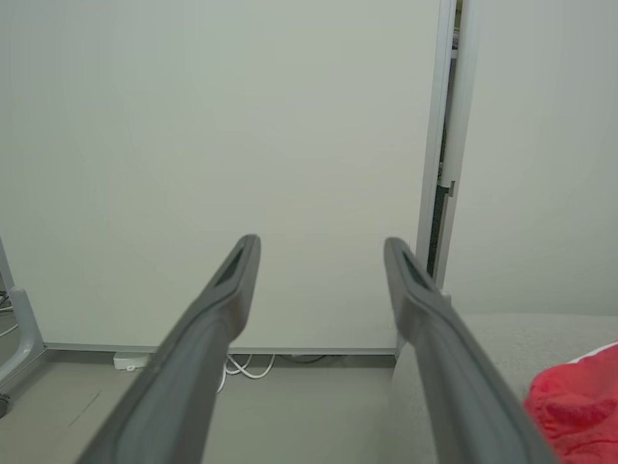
- d(the point at <169, 357>, the point at <249, 356>) (metres): 0.888
- camera-to-point at <409, 312> distance (metres): 0.080
- viewer distance to the point at <509, 71> (metres): 0.565
- range to the point at <169, 357> (metres): 0.066
- closest between the point at <306, 94> and the point at <38, 257>: point at <306, 94>
